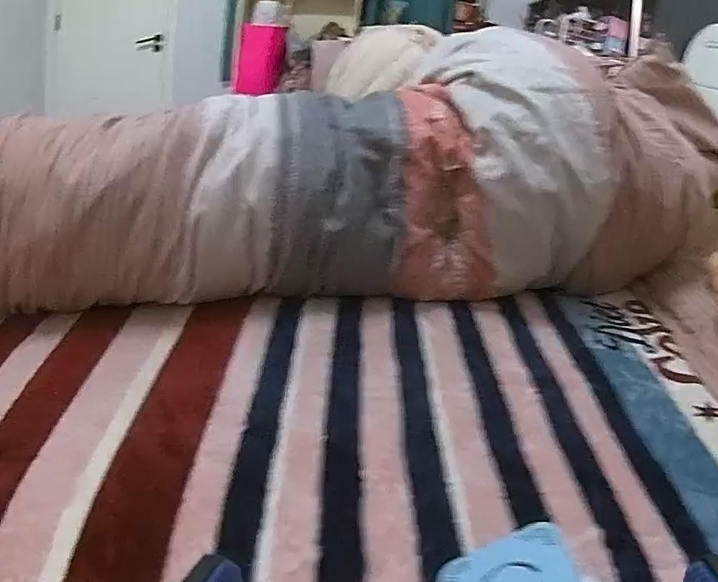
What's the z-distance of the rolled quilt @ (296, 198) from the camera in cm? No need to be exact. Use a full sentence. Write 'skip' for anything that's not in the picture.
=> By my estimate, the rolled quilt @ (296, 198) is 57 cm from the camera.
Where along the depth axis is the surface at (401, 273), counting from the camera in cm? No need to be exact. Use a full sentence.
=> The picture puts the surface at (401, 273) at a depth of 62 cm.
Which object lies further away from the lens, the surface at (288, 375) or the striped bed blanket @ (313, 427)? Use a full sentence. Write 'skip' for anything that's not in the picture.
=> Between the surface at (288, 375) and the striped bed blanket @ (313, 427), the one lying at greater depth is the surface at (288, 375).
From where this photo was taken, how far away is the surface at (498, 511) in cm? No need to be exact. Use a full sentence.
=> In camera coordinates, the surface at (498, 511) has a depth of 34 cm.
